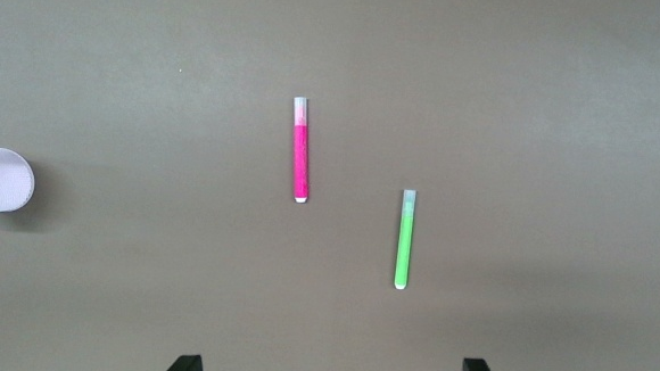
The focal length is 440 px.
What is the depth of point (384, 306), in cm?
59.7
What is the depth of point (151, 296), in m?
0.590
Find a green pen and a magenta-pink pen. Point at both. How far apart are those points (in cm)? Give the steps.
Green pen: pixel (407, 198), depth ≈ 57.3 cm
Magenta-pink pen: pixel (299, 101), depth ≈ 55.6 cm
Offset in the image plane ≈ 18.4 cm
Depth offset = 57.3 - 55.6 = 1.7 cm
Distance = √(offset in the image plane² + depth offset²) = √(18.4² + 1.7²) = 18.5 cm
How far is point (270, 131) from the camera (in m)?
0.566
